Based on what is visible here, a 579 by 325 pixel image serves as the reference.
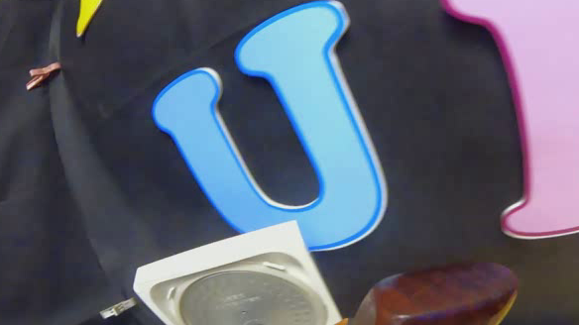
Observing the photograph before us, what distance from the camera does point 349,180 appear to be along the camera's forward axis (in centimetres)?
32.7

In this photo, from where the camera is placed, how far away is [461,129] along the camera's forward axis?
0.790ft

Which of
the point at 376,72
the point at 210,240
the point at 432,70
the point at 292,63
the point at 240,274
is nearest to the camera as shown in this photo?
the point at 432,70

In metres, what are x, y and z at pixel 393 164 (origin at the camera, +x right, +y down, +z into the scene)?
(0.099, 0.002, 0.295)

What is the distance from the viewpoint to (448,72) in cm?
22.5

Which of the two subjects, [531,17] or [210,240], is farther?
[210,240]

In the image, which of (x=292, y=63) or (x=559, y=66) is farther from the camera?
(x=292, y=63)

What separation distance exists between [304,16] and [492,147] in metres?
0.215

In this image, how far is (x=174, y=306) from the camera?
0.353 meters

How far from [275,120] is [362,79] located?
111 millimetres

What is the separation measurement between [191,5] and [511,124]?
0.362 metres

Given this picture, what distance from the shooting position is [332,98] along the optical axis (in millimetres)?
292

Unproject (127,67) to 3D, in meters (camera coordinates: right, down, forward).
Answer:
(-0.226, -0.144, 0.373)

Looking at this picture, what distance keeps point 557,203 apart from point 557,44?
166 mm

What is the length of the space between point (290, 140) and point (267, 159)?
47 millimetres

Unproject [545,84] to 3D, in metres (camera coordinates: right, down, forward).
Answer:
(0.186, -0.073, 0.176)

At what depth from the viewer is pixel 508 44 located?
182 millimetres

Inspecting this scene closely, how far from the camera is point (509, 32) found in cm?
17.6

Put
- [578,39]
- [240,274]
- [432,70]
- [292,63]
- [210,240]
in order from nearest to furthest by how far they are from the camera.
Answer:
[578,39]
[432,70]
[292,63]
[240,274]
[210,240]

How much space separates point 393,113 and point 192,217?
0.366 m

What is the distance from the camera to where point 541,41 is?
0.531ft

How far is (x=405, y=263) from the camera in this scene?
14.16 inches

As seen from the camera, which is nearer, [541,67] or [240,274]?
[541,67]
